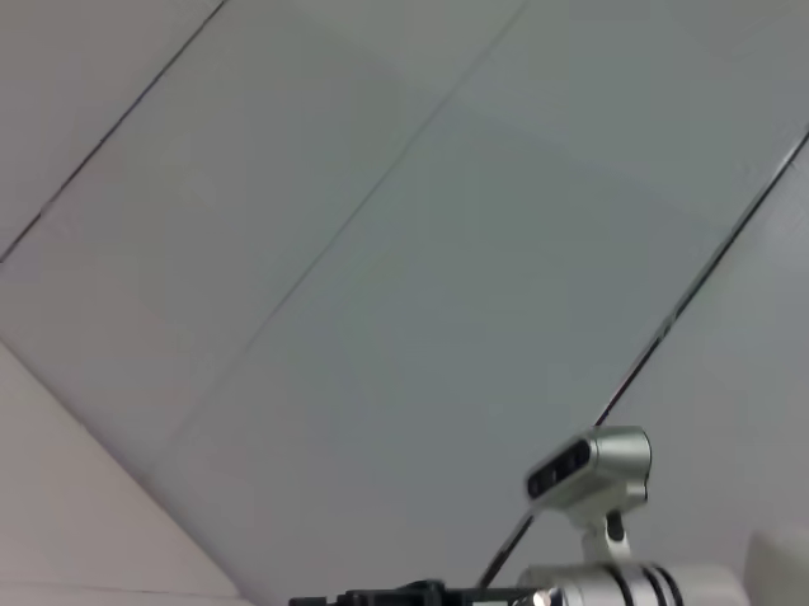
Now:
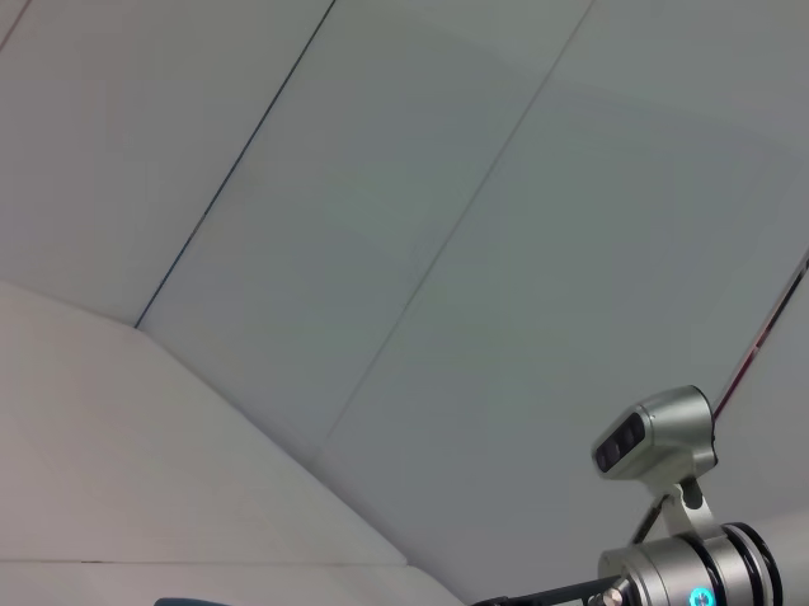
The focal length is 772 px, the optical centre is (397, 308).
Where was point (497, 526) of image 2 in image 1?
[340, 561]
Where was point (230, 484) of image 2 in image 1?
[38, 492]
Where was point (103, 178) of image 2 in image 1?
out of view
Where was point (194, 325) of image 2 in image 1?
[31, 311]
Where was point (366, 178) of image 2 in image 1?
[246, 175]
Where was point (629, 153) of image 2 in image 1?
[517, 187]
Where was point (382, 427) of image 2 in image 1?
[230, 443]
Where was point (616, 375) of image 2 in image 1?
[481, 410]
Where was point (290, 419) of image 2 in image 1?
[127, 426]
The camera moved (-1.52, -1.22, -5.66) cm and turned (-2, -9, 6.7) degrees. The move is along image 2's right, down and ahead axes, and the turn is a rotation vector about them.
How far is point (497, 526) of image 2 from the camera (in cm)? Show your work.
Same point in image 1: (340, 561)
Lens distortion: small
Corrected for the turn = (340, 561) rotated by (2, 9, -6.7) degrees = (489, 530)
Parallax in x = 489 − 497 = -8 px, too small to triangulate
Depth ≈ 88.4 cm
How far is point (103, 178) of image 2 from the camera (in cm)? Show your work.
Same point in image 1: out of view, so can't triangulate
Depth ≈ 105.3 cm
